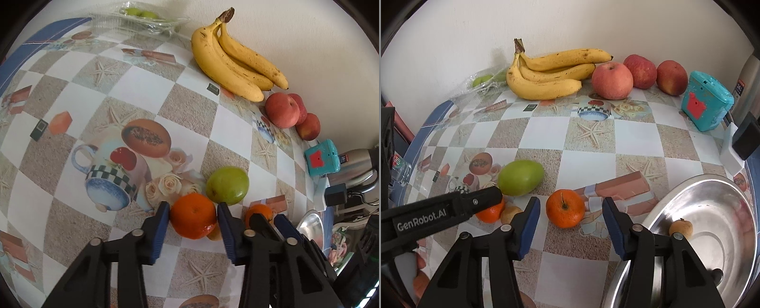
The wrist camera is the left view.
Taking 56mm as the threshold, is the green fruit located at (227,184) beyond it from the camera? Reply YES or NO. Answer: YES
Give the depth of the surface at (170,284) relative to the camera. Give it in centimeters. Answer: approximately 10.8cm
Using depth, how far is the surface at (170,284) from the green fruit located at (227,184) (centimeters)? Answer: approximately 11.6cm
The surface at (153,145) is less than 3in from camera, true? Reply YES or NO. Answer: NO
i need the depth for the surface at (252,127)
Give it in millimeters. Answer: approximately 211mm
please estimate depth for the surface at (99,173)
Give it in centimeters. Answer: approximately 11.3cm
